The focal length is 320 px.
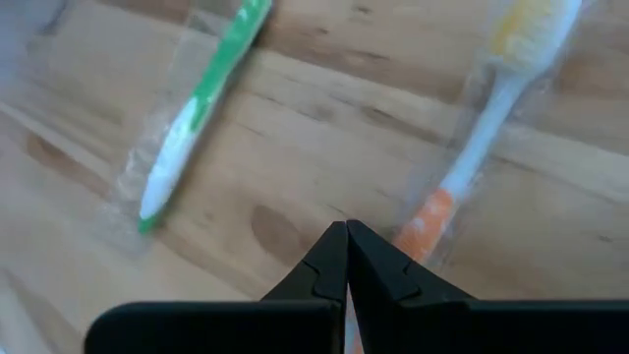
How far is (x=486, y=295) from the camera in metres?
0.09

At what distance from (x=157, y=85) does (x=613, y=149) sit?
0.544 ft

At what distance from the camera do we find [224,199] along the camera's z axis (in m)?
0.13

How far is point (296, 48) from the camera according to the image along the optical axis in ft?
0.37

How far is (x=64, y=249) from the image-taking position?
18.5 centimetres

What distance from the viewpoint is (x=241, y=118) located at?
0.413ft

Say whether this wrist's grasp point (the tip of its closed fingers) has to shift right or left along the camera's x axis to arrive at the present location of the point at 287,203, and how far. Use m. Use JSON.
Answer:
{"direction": "left", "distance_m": 0.023}

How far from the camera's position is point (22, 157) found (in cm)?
20.4

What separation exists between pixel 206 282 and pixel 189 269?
0.01 meters

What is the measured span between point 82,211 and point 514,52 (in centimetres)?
21.3

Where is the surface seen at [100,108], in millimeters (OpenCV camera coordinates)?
(-116, -36, 167)

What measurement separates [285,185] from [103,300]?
0.13 meters

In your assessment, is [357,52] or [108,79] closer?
[357,52]

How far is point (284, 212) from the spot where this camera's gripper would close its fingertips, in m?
0.03

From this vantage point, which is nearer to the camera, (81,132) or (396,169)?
(396,169)

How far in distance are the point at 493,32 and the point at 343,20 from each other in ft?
0.15

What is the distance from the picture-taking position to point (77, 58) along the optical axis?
0.576 ft

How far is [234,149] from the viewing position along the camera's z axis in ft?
0.42

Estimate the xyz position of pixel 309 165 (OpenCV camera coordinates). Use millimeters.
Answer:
(-4, -4, 113)

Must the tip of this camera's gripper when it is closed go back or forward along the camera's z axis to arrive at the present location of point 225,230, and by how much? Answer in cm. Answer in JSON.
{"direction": "forward", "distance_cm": 2.2}

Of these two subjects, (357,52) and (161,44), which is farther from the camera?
(161,44)

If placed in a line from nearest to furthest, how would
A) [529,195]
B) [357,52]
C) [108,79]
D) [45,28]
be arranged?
[529,195], [357,52], [108,79], [45,28]

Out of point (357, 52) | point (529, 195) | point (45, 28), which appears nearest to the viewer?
point (529, 195)

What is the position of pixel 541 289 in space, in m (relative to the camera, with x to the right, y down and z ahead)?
(0.057, 0.029, 0.081)

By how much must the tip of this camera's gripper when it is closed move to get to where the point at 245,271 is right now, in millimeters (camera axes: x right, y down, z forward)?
(-41, 19, 17)

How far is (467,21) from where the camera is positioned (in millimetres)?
88
